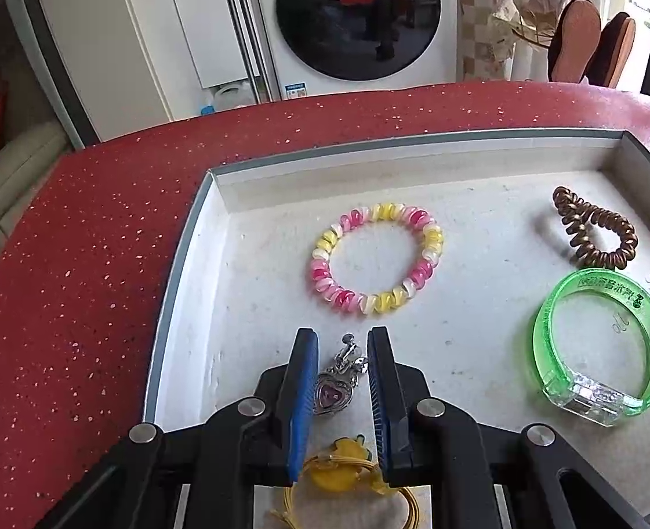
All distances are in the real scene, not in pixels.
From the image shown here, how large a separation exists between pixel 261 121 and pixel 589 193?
0.899ft

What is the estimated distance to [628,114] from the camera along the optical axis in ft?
0.798

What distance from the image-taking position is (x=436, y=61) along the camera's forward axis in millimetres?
991

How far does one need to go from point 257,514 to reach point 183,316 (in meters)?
0.091

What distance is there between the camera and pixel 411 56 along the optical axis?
3.191 ft

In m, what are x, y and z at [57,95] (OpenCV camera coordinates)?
(-0.780, -0.466, 0.727)

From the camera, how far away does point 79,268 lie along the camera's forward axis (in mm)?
225

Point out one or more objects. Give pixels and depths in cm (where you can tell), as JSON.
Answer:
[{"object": "yellow cord tie", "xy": [340, 506]}, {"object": "pink-and-yellow bead bracelet", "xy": [376, 259]}, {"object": "silver heart charm", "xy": [330, 392], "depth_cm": 13.9}, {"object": "bronze spiral hair tie", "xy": [595, 227]}]

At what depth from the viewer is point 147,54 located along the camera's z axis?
706 mm

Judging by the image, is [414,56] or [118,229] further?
[414,56]

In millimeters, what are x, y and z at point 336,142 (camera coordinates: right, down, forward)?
(8, -93, 263)

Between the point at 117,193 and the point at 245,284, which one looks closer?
the point at 245,284

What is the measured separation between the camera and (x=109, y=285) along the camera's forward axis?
0.683 feet

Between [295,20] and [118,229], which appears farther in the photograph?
[295,20]

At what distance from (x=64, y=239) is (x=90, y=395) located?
0.535 ft

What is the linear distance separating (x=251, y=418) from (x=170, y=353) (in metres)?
0.080

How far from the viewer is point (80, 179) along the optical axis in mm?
313

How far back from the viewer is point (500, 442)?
6.9cm
